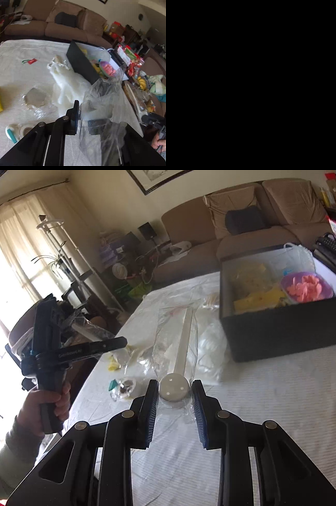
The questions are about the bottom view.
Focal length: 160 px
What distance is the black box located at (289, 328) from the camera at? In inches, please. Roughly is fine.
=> Estimated at 9 in.
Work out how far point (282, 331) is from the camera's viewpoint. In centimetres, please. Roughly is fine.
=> Roughly 23 cm from the viewpoint.
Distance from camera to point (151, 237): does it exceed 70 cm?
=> yes
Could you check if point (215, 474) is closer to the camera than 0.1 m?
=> no
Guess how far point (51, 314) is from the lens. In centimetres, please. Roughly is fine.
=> Roughly 17 cm from the viewpoint.
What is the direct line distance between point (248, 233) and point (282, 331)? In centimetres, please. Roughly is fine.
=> ~123 cm
